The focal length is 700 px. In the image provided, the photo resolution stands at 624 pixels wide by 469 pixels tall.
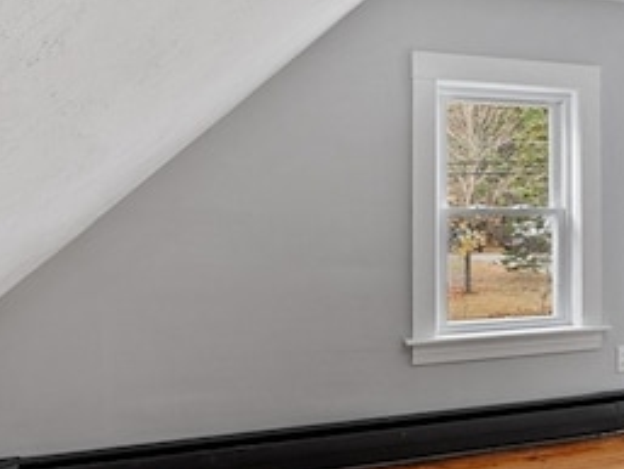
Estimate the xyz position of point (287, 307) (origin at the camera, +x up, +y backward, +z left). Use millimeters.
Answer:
(-294, -2972, 75)

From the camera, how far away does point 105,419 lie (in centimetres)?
292

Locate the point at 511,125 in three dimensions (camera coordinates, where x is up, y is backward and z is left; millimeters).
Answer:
(516, -3184, -941)

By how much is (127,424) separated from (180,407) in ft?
0.64

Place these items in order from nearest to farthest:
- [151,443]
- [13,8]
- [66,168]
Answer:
1. [13,8]
2. [66,168]
3. [151,443]

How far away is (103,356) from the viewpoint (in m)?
2.92

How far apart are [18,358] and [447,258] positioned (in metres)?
1.70

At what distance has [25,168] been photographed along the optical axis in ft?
3.49

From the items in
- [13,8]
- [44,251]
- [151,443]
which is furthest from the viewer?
[151,443]

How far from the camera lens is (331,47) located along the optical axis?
296cm

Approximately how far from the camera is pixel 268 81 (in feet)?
9.67

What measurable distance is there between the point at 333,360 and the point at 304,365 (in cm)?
12

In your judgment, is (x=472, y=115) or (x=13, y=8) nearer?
(x=13, y=8)

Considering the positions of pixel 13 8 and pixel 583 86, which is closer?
pixel 13 8

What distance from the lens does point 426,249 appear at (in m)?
3.02

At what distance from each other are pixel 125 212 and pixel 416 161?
3.82 ft

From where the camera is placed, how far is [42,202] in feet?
4.70

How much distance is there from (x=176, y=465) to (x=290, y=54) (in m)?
1.62

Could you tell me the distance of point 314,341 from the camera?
9.80ft

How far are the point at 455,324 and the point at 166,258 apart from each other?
48.7 inches

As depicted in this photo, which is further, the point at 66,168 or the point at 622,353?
the point at 622,353

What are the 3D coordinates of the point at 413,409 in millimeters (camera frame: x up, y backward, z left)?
(-756, -3054, -456)

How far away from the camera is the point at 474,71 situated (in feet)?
9.90
